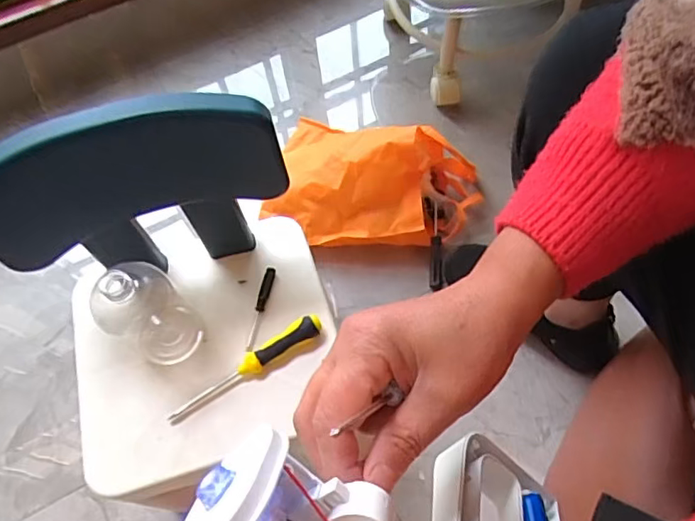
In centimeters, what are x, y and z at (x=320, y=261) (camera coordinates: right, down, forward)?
(-4.0, 0.1, 81.8)

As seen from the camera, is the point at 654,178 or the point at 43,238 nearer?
the point at 654,178

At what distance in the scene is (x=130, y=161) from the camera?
440mm

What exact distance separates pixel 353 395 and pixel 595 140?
177mm

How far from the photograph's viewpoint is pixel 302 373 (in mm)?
521

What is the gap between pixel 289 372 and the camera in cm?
52.1

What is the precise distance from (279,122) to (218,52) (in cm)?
66.9

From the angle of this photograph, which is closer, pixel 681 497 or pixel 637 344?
pixel 681 497

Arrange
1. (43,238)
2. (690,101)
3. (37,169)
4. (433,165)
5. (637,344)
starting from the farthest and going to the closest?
(433,165), (637,344), (43,238), (37,169), (690,101)

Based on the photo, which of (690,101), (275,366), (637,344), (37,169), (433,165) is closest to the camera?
(690,101)

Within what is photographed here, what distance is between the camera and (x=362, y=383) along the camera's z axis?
0.237m

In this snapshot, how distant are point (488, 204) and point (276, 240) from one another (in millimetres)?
424

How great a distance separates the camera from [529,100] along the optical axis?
398 millimetres

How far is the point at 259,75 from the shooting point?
1.394 metres

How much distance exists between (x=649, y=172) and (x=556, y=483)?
1.351ft

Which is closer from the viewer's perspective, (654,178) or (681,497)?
(654,178)

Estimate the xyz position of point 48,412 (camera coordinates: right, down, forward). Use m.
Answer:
(-0.406, 0.206, 0.763)

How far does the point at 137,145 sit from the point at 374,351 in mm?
287

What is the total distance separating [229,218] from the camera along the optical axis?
0.533 metres

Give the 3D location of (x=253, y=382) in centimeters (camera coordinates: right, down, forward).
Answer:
(-8.7, 11.5, 51.9)

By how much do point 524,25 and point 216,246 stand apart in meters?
0.638

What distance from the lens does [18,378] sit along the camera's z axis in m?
0.786

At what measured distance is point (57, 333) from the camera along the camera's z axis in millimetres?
802
